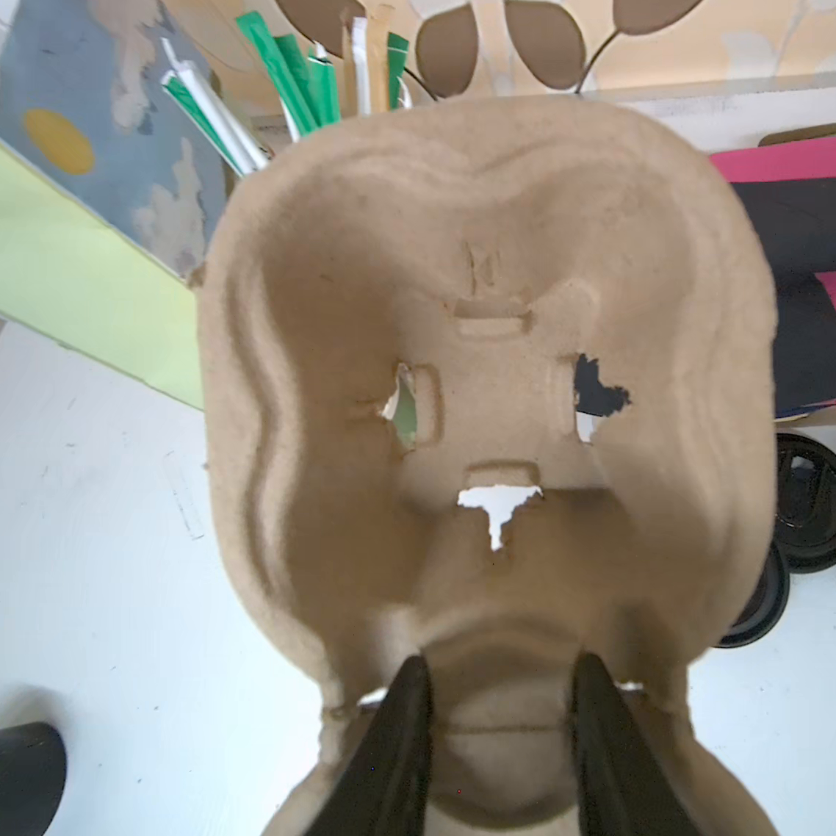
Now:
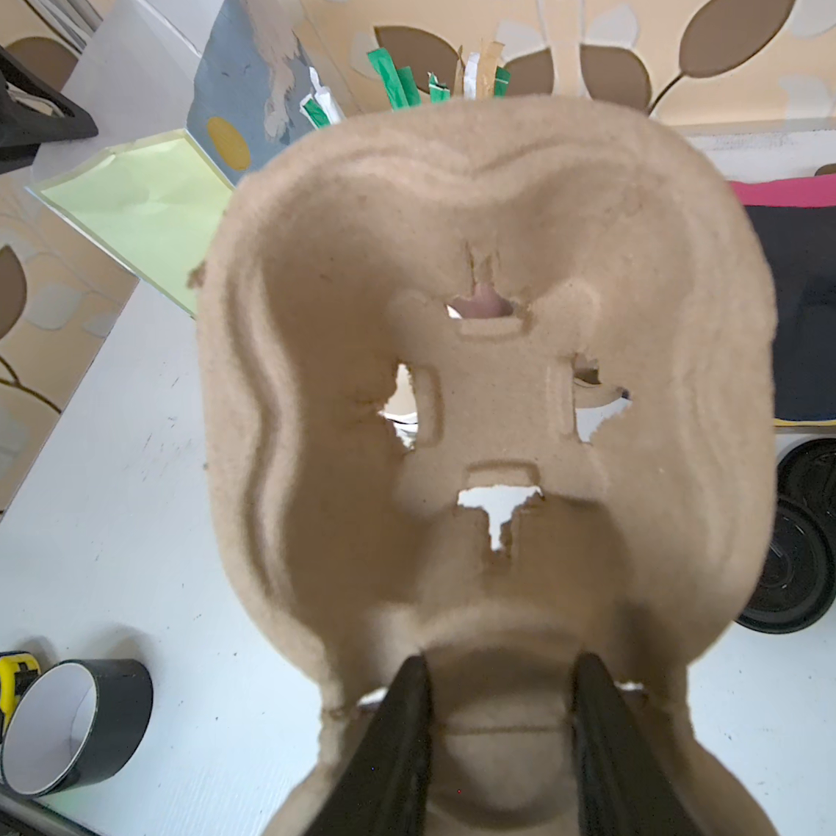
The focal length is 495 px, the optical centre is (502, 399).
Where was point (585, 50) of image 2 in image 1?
[510, 5]
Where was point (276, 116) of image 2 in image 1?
[130, 100]
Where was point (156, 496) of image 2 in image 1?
[59, 535]
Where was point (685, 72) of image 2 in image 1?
[620, 29]
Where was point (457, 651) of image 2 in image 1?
moved
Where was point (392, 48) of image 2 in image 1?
[288, 7]
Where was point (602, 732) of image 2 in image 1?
on the gripper
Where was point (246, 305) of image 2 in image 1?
moved
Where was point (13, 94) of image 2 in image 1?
out of view
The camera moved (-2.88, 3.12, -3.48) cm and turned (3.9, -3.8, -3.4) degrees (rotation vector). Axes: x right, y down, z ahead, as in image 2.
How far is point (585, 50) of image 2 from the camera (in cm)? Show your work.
In image 1: (510, 5)
Lens distortion: small, but non-square pixels can throw off triangulation
Depth ≈ 52.5 cm
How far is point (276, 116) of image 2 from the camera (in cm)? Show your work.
In image 1: (130, 100)
Lens distortion: small, but non-square pixels can throw off triangulation
Depth ≈ 34.9 cm
